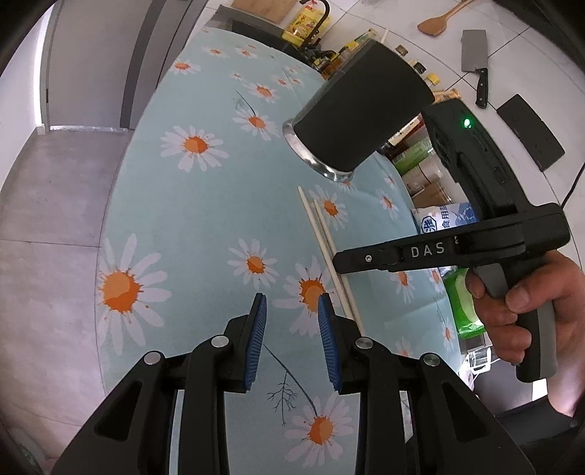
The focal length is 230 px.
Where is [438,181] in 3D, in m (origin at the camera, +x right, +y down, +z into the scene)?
(0.288, -0.127, 0.372)

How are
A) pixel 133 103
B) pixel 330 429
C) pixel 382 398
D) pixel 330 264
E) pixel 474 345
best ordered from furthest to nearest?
1. pixel 133 103
2. pixel 474 345
3. pixel 330 264
4. pixel 330 429
5. pixel 382 398

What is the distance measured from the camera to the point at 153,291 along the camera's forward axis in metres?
0.107

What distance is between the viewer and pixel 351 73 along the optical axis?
17.9 cm

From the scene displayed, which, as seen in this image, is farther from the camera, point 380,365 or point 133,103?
point 133,103

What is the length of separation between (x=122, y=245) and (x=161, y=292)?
1.47 inches

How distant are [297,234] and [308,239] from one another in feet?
0.039

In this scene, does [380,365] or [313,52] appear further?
[313,52]

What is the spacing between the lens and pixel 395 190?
395mm

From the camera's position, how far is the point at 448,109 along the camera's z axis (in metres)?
0.093

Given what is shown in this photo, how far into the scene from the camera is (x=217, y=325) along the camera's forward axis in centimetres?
12.1

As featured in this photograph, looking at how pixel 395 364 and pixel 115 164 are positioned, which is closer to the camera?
pixel 395 364

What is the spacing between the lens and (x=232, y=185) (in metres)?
0.174

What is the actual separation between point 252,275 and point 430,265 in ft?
0.367

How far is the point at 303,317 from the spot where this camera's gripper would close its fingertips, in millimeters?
33

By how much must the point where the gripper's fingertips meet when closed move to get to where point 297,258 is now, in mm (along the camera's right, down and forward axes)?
(3, -24, 49)

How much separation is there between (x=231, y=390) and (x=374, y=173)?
1.285ft

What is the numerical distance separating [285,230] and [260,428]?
0.149 meters

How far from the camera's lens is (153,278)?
0.361ft

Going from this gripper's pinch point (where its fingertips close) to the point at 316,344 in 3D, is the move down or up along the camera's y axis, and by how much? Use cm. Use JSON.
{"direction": "down", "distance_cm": 3.8}

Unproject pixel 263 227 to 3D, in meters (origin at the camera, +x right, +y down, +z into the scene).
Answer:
(-0.024, -0.013, 0.173)

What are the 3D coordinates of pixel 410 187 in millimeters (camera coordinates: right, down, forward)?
(246, -121, 423)

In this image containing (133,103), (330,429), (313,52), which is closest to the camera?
(330,429)

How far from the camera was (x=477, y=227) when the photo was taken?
0.081 m

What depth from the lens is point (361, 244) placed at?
240 mm

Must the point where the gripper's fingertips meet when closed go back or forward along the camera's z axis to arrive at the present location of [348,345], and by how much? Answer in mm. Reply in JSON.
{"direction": "back", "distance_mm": 52}

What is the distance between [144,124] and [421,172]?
469mm
